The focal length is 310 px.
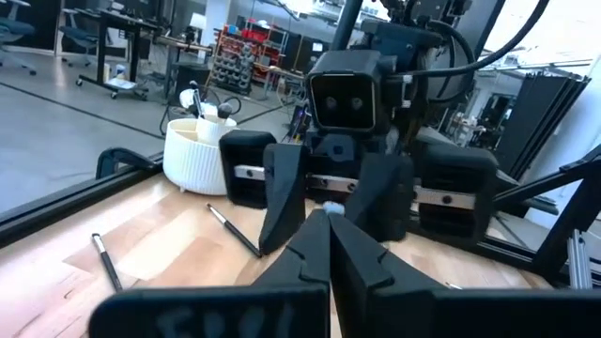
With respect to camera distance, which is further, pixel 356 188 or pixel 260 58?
pixel 260 58

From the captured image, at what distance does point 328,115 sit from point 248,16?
15.834 ft

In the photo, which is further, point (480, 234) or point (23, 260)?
point (23, 260)

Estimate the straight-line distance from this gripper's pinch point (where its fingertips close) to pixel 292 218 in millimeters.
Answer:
80

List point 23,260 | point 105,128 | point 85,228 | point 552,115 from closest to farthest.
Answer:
1. point 23,260
2. point 85,228
3. point 105,128
4. point 552,115

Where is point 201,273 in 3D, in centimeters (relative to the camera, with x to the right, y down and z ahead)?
(-11.1, 11.2, 33.2)

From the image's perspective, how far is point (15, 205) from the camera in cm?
157.2

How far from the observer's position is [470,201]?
18.1cm

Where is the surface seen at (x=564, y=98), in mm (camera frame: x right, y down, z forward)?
(2751, -775, 3163)

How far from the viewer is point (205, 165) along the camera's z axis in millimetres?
457

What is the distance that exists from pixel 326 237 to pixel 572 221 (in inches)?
25.58

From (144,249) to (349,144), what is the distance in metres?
0.270

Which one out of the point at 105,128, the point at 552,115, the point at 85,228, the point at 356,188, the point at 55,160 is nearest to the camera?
the point at 356,188

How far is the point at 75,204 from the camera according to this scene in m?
0.363

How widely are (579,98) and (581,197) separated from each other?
368.5cm

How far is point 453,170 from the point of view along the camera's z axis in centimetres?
18.3

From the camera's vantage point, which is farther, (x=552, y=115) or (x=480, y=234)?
(x=552, y=115)

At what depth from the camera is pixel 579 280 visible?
492 millimetres

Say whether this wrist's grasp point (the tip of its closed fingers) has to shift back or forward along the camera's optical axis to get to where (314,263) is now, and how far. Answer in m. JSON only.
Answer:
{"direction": "back", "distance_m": 0.041}

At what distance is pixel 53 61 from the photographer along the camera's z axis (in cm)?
434.4

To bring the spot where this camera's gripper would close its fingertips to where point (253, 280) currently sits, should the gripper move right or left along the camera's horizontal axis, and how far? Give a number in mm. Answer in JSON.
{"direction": "left", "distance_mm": 67}

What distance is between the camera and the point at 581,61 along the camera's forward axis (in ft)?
10.882

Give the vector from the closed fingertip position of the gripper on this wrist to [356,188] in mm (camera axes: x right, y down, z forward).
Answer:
(20, -10, 65)

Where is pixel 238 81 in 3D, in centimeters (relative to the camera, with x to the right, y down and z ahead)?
(-100.5, -139.7, 468.3)

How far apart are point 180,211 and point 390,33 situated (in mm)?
351

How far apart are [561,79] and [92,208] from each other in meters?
4.244

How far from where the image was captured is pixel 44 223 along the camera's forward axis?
32.7 centimetres
